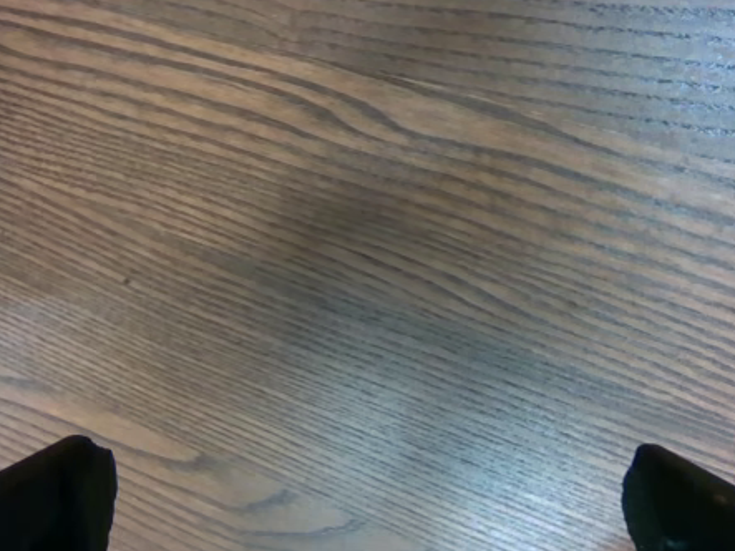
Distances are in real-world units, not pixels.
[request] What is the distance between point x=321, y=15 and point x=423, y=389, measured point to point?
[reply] 128 mm.
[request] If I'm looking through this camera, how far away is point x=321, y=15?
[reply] 167 mm.
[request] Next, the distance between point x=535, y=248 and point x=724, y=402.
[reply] 74 mm.
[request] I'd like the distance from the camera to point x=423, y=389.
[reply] 191 mm.
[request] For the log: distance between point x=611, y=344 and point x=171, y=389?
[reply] 169 mm.
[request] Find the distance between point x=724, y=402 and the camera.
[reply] 163 mm.
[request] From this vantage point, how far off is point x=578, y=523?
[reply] 188 mm.
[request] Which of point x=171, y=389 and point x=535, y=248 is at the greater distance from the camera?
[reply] Point x=171, y=389.
